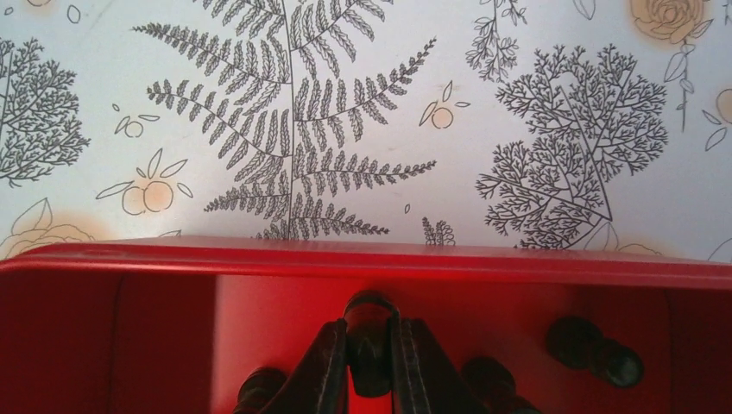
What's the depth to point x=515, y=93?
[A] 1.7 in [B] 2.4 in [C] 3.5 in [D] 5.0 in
[D] 5.0 in
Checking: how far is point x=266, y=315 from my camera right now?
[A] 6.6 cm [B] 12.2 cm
[B] 12.2 cm
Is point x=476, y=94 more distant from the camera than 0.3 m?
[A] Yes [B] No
[B] No
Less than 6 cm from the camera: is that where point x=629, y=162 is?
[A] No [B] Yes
[A] No
